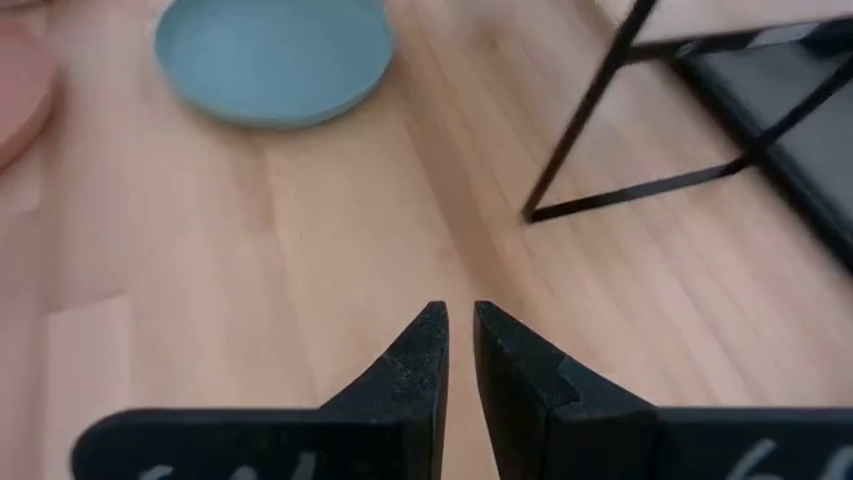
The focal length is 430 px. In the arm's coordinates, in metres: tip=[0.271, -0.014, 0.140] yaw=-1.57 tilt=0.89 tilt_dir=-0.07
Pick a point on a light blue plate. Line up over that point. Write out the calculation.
Light blue plate: at (273, 62)
Spot straight below the gripper: (417, 411)
Error right in the image: about -0.123 m
Error up in the image: about 0.264 m
Image right, in the arm's axes = (cos(yaw), sin(yaw)) = (cos(-1.57), sin(-1.57)) = (0.001, -1.000)
Image up, in the arm's axes = (-sin(yaw), cos(yaw)) = (1.000, 0.001)
Move = error right * image right + error up * image up = -0.123 * (0.001, -1.000) + 0.264 * (1.000, 0.001) = (0.264, 0.123) m
Goal = tip + move = (0.271, -0.014) + (0.264, 0.123) = (0.535, 0.109) m
Distance to move = sqrt(0.264^2 + 0.123^2) = 0.291 m
Already lined up (within 0.02 m)? 0.291 >= 0.02, so no
